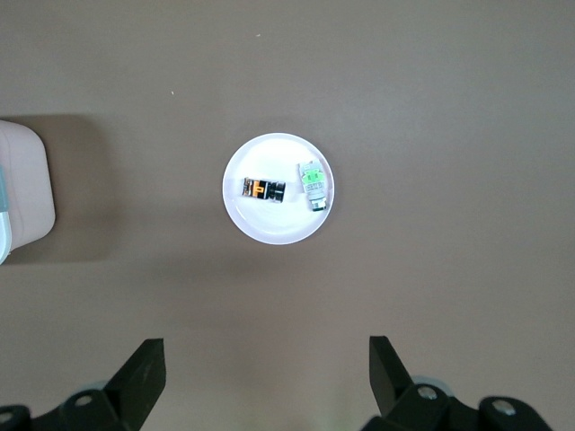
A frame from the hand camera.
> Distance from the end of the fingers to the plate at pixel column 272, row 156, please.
44.6 cm
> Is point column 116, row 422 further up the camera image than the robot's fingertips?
no
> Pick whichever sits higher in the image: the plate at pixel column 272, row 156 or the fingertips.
the plate at pixel column 272, row 156
